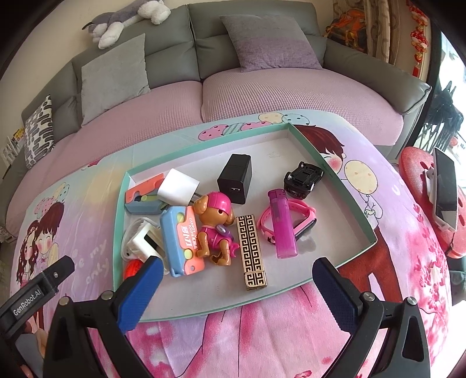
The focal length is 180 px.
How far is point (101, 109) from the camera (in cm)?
57.3
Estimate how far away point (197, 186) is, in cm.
22.4
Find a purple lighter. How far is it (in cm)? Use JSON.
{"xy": [285, 242], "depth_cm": 16.3}
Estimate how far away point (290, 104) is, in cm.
41.3
